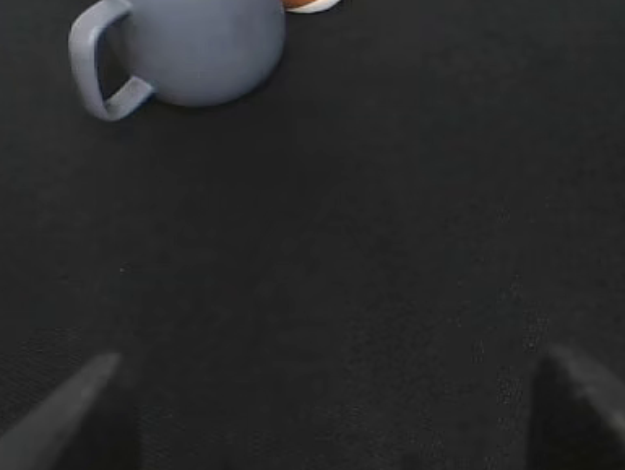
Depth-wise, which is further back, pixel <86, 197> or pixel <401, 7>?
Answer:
Pixel <401, 7>
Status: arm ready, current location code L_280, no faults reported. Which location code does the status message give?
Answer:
L_280
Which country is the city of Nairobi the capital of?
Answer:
Kenya
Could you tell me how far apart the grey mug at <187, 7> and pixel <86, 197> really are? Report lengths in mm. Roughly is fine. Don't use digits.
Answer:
One hundred six millimetres
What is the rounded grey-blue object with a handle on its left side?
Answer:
A mug
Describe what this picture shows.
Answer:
A grey-blue mug sits near the top left of a dark surface, with a bit of an orange-brown and white object beside it at the top edge and two blurry gripper fingers in the bottom corners.
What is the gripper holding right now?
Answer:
Nothing
